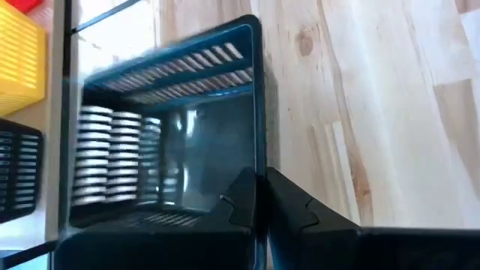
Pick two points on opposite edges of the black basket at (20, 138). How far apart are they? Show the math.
True span ≈ 9.0 cm
Edge pixels: (21, 125), (21, 216)
Span in the image = 216 − 125 = 91 px
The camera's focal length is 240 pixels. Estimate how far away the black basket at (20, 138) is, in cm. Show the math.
Distance from the camera = focal length × true span ÷ span in the image = 240 × 9.0 ÷ 91 = 23.7 cm
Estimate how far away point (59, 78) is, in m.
0.286
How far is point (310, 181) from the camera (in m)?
0.290
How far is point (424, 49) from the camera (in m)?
0.261
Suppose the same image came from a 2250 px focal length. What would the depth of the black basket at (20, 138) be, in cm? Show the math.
Distance from the camera = focal length × true span ÷ span in the image = 2250 × 9.0 ÷ 91 = 222.5 cm
